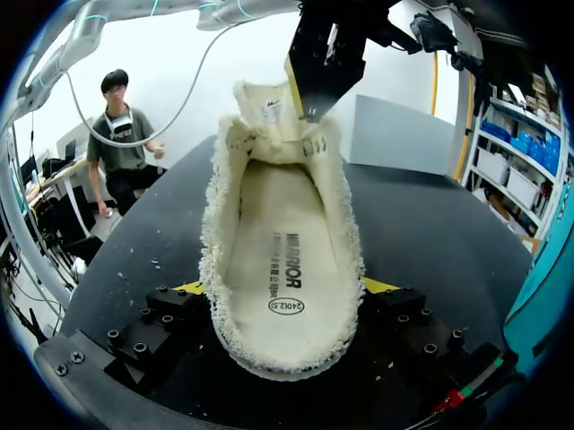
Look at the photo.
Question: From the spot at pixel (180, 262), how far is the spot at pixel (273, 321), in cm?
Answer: 10

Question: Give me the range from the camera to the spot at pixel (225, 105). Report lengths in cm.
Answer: 130

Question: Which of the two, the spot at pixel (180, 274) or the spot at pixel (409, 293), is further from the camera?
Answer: spot at pixel (180, 274)

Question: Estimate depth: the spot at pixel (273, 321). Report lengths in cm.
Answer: 7

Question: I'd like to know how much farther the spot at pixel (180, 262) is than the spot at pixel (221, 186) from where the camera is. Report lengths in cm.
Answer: 4

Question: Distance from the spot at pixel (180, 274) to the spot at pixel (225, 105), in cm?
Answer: 155

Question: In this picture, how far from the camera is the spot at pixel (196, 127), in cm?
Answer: 136

